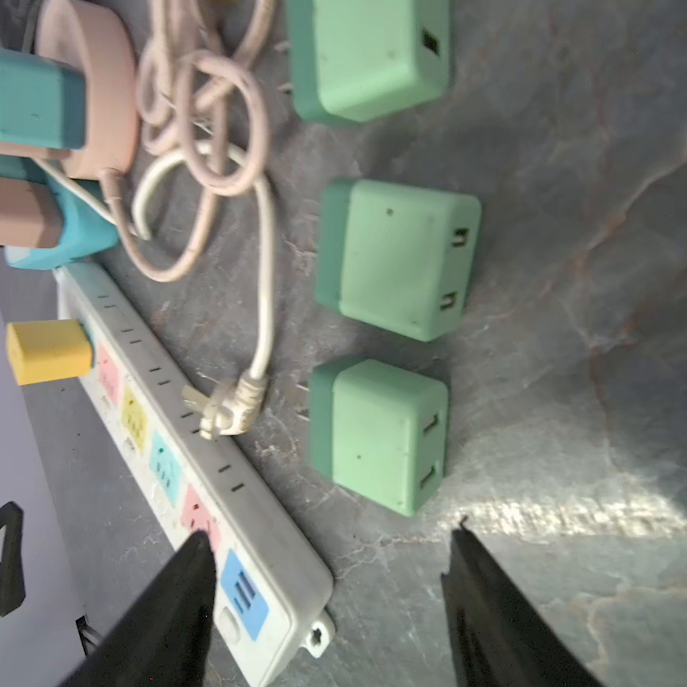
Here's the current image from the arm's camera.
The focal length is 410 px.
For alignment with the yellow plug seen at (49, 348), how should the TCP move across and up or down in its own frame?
left by 18.5 centimetres, down by 4.6 centimetres

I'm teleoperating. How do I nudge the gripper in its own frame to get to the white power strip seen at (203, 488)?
left by 6.6 centimetres, down by 8.4 centimetres, forward by 9.9 centimetres

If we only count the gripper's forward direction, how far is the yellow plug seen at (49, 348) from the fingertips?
17.6 centimetres

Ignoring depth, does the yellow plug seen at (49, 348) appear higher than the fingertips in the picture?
yes

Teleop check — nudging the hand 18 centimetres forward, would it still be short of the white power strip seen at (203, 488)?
no

